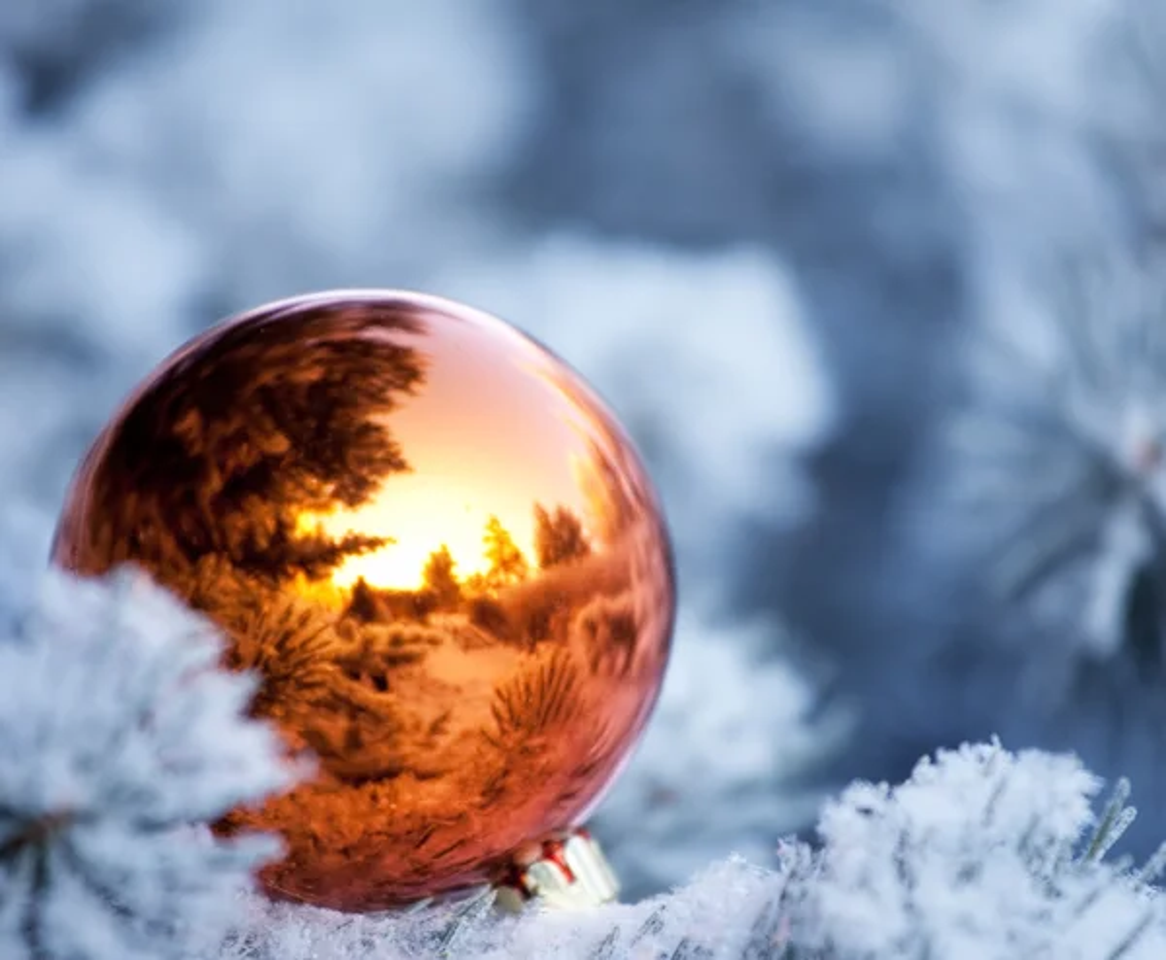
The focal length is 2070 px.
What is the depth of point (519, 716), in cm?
20.4
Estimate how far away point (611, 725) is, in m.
0.216
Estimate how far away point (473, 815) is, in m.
0.207
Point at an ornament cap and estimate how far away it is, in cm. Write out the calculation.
Pixel: (562, 875)
Endpoints: (498, 891), (609, 865)
Size in the image = sqrt((609 - 498)^2 + (891 - 865)^2) = 114 px
Real size ≈ 1.3 cm
Distance = focal length * real size / size in the image = 2070 * 1.3 / 114 = 23.6 cm
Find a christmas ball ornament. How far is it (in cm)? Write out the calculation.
Pixel: (399, 578)
Endpoints: (236, 321), (603, 881)
Size in the image = sqrt((603 - 236)^2 + (881 - 321)^2) = 670 px
Real size ≈ 6.6 cm
Distance = focal length * real size / size in the image = 2070 * 6.6 / 670 = 20.4 cm
